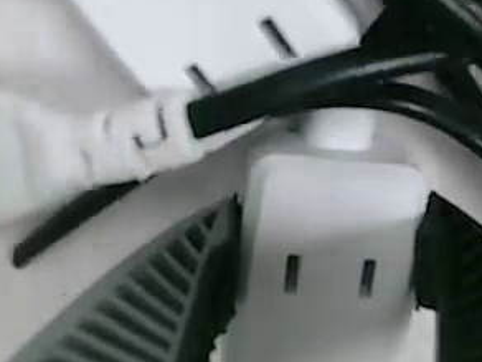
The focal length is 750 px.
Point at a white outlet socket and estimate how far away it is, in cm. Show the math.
Pixel: (321, 347)
Opposite edges: (243, 289), (415, 309)
Size in pixels = sqrt((415 - 243)**2 + (309 - 289)**2) = 173 px
Actual size ~ 2.8 cm
Depth = focal length * actual size / size in pixels = 750 * 2.8 / 173 = 12.1 cm
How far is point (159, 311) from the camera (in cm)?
9.8
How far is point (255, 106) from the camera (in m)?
0.11
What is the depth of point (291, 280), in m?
0.12
